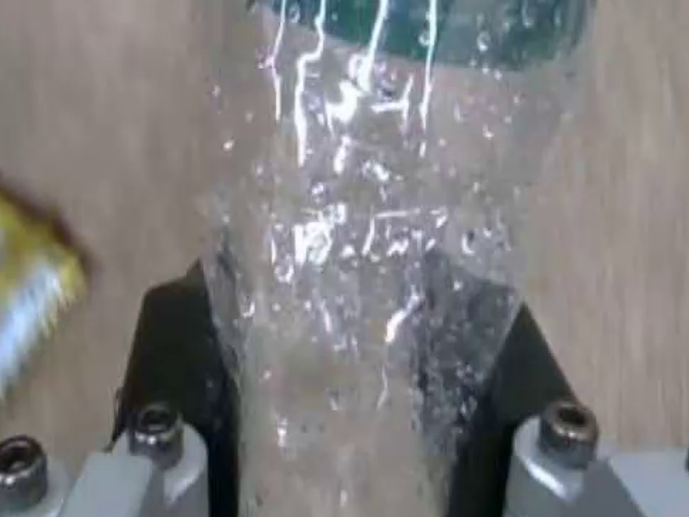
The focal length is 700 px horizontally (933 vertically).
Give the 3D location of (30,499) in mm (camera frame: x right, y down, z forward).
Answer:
(-37, 22, 78)

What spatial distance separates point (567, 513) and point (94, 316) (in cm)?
21.4

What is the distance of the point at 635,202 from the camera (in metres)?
0.298

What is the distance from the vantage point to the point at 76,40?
0.316 meters

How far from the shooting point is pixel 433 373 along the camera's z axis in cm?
9.7

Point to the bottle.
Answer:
[369,201]

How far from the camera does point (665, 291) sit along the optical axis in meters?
0.282

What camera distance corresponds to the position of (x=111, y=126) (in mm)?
298

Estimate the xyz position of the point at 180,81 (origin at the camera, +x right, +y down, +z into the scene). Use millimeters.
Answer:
(-75, -60, 310)

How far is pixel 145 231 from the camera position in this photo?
0.278 meters

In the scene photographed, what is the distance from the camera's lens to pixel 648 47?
1.091 feet

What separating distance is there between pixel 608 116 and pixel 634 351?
85 mm

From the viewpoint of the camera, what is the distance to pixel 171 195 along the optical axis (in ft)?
0.938
